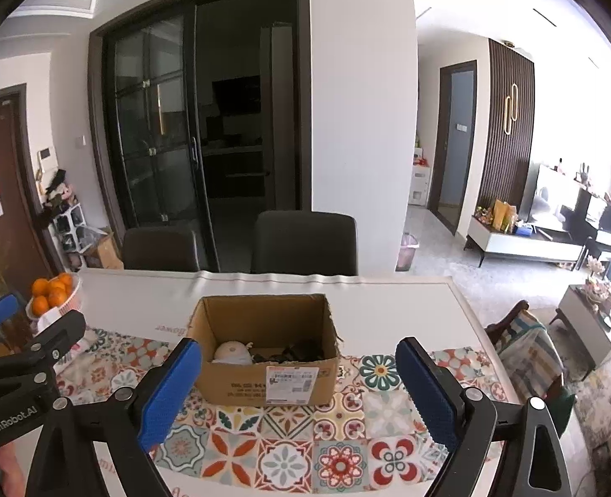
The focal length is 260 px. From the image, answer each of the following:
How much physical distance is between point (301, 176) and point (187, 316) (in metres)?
1.077

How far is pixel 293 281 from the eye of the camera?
75.1 centimetres

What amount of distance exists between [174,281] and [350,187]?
111.2 centimetres

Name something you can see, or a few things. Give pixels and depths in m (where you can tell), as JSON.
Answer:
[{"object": "open cardboard box", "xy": [270, 384], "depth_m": 0.354}, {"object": "round white toy", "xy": [230, 352], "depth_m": 0.460}, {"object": "armchair", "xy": [532, 357]}]

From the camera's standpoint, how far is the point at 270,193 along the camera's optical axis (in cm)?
178.0

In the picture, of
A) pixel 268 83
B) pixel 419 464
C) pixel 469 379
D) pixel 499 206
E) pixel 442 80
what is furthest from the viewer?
pixel 442 80

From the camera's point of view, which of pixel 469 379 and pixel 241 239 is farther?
pixel 241 239

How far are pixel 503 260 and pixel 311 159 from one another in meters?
2.438

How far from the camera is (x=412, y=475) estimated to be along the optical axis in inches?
10.54

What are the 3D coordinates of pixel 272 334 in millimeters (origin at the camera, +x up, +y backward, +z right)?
(-174, -497, -67)

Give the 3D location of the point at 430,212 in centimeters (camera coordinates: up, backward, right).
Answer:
(55.5, -342.8, 181.8)

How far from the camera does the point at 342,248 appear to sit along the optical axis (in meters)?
0.903

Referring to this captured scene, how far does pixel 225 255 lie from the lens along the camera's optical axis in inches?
89.50

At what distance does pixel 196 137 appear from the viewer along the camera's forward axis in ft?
4.697

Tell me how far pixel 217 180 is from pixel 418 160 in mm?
2958

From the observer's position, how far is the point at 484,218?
6.905ft

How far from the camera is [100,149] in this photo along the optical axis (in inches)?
52.72

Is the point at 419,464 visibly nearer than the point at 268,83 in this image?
Yes
